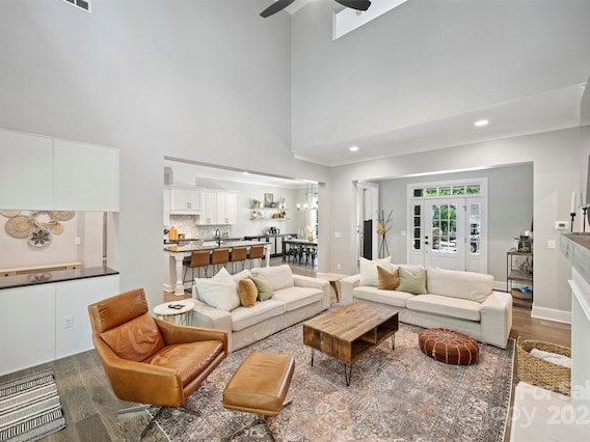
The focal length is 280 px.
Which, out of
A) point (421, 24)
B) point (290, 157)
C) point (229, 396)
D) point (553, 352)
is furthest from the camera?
point (290, 157)

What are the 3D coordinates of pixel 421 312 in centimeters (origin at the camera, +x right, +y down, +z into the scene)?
(173, 126, 381)

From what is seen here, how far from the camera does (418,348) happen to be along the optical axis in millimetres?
3242

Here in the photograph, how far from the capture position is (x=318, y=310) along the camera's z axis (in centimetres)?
442

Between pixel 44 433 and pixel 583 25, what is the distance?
19.8 ft

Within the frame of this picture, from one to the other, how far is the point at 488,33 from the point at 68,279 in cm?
574

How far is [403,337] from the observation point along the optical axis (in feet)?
11.6

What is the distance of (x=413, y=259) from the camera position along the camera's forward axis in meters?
7.03

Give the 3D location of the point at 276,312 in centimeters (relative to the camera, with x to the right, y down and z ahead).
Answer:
(-24, 121, 363)

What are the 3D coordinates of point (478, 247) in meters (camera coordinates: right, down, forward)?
(4.04, 0.58, 6.11)

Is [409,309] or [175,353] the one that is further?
[409,309]

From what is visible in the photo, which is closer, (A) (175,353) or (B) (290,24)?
(A) (175,353)

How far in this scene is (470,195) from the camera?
20.4ft

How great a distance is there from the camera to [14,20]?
2824 millimetres

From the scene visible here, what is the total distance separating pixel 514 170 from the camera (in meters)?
5.63

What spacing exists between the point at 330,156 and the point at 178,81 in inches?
127

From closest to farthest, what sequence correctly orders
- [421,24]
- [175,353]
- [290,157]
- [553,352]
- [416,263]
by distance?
[175,353] < [553,352] < [421,24] < [290,157] < [416,263]

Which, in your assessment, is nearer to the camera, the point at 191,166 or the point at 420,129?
the point at 420,129

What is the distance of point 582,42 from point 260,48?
4516mm

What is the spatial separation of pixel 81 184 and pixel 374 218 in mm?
6399

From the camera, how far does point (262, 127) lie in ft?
17.1

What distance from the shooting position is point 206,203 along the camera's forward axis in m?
8.43

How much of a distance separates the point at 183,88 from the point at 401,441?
4.81 metres
